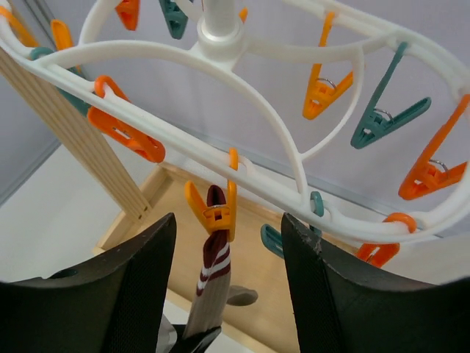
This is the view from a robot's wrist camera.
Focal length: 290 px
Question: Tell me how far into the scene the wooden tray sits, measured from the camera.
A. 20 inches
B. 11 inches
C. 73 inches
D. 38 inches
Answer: A.

